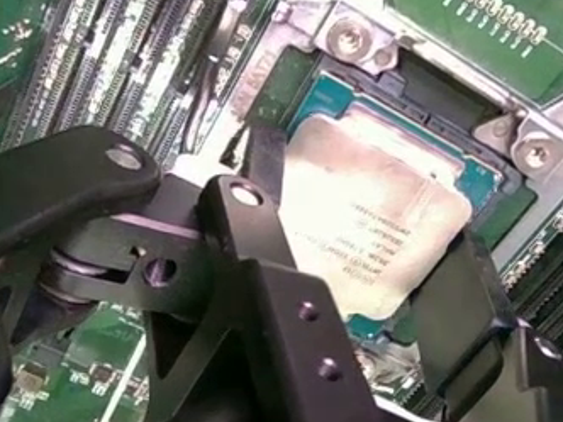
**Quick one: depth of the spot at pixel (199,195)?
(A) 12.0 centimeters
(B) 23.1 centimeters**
A

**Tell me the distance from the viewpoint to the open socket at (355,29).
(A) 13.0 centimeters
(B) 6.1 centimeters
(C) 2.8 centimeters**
A

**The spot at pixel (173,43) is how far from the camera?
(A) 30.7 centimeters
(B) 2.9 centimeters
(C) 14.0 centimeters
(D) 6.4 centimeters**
C

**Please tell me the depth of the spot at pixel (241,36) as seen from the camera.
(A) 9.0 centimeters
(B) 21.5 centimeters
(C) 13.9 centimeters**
C

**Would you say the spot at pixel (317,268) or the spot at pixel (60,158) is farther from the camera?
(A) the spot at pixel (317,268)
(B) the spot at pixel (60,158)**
A

